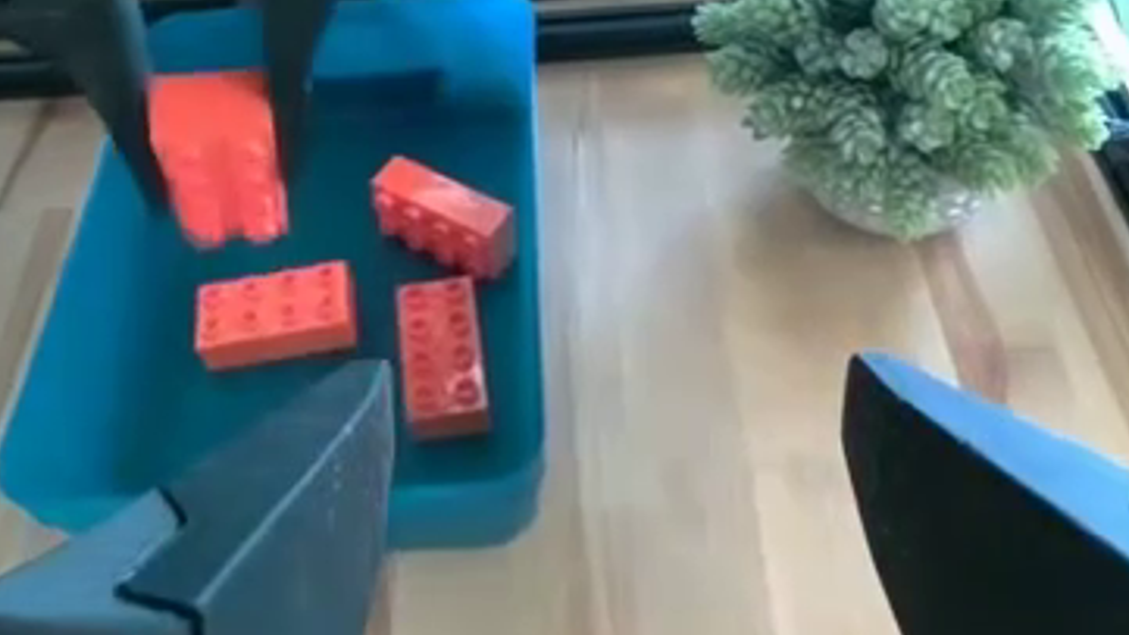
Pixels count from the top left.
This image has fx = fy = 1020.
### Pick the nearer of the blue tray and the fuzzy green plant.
the fuzzy green plant

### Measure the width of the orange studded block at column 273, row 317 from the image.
approximately 3.5 cm

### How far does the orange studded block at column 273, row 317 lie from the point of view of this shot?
approximately 42.8 cm

